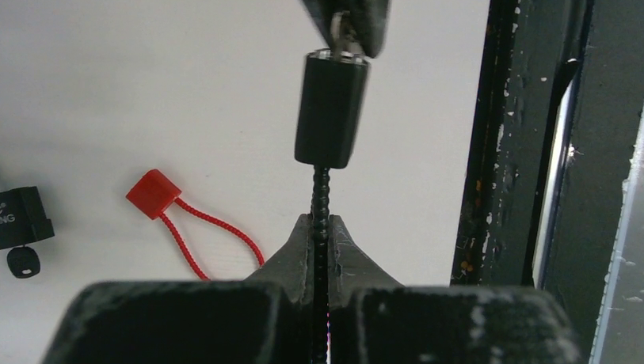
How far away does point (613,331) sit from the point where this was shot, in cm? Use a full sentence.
Along the camera's viewing axis, point (613,331) is 32.1 cm out.
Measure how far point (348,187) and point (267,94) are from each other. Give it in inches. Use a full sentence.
Going straight from point (348,187) to point (267,94) covers 4.2 in.
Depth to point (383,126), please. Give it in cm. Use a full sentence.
The distance from the camera to point (383,126) is 29.8 cm.
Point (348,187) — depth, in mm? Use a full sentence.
Point (348,187) has a depth from the camera of 307 mm.
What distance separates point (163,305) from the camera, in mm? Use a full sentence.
The z-distance from the camera to point (163,305) is 33 mm.
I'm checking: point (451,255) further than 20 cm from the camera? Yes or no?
Yes.
